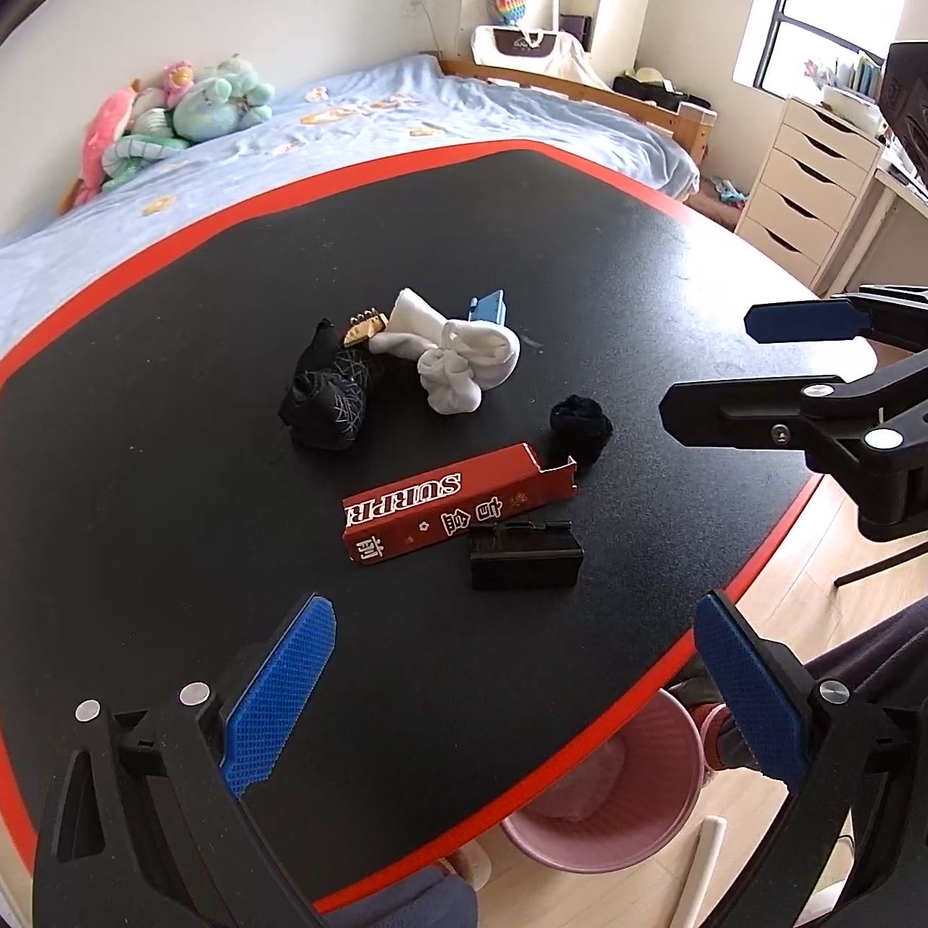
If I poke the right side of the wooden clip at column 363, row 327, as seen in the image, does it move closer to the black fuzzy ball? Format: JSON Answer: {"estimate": "no"}
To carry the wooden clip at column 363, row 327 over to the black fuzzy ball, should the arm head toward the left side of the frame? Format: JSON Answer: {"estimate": "no"}
